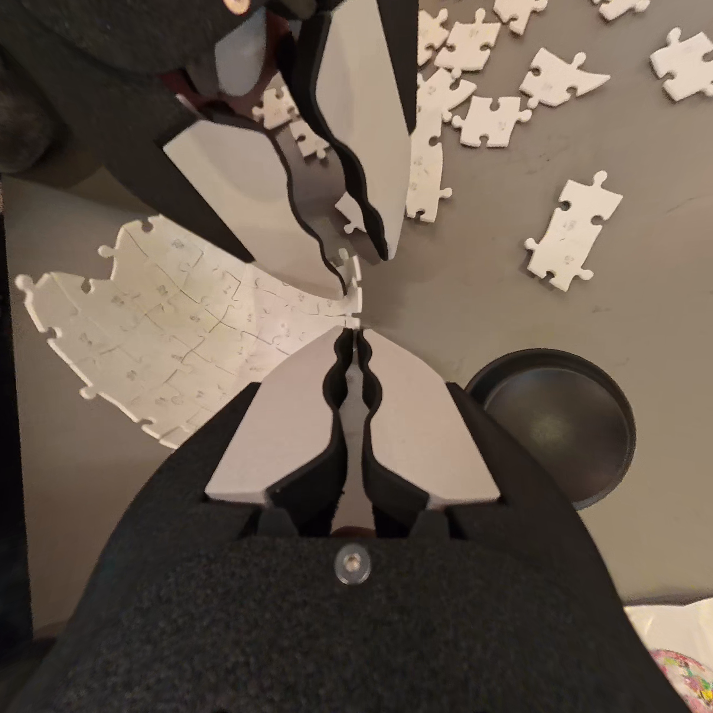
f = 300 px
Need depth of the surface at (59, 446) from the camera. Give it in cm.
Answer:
From the lens, the surface at (59, 446) is about 22.1 cm away.
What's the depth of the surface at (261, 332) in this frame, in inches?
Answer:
From the viewpoint of this photo, the surface at (261, 332) is 7.1 in away.
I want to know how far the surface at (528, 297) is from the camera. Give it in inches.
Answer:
The range from the camera to the surface at (528, 297) is 6.7 in.
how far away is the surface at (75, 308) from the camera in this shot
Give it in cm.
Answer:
The range from the camera to the surface at (75, 308) is 13.2 cm.
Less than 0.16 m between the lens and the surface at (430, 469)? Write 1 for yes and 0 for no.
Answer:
1
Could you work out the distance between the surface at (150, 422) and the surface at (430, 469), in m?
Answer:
The direct distance between the surface at (150, 422) and the surface at (430, 469) works out to 0.136 m.
